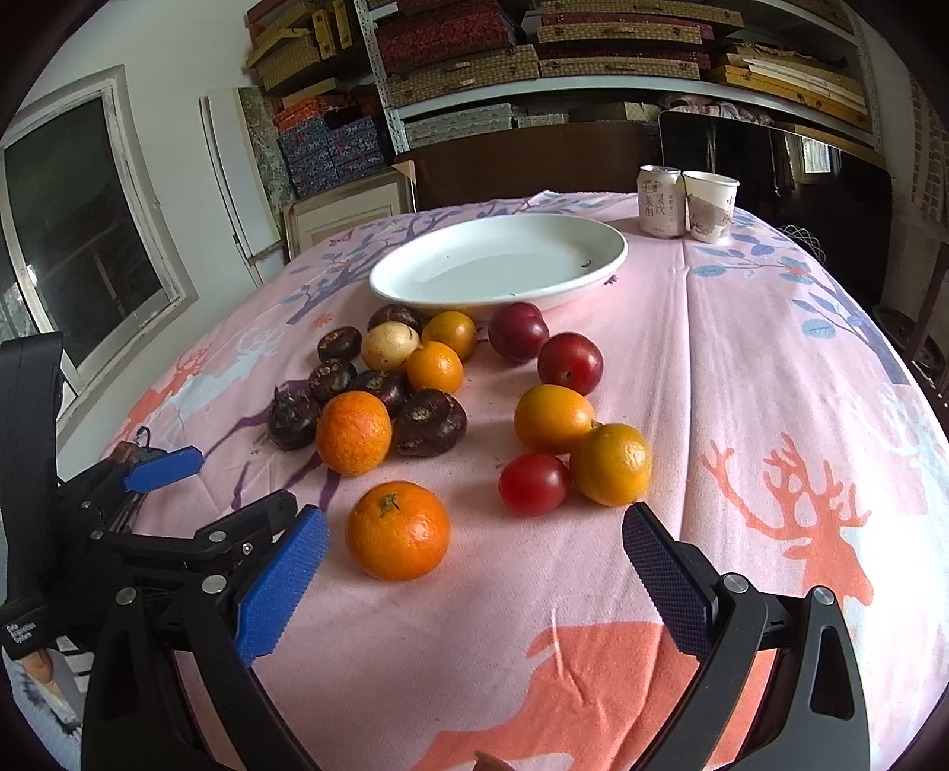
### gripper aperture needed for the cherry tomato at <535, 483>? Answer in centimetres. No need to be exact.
About 3 centimetres

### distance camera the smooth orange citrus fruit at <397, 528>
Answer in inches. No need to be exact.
About 5 inches

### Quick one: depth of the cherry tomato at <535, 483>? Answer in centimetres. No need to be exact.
About 15 centimetres

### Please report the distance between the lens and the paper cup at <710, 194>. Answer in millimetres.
About 304 millimetres

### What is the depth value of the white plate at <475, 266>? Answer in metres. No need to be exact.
About 0.38 metres

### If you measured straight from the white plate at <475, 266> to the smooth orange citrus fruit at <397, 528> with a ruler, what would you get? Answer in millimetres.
About 320 millimetres

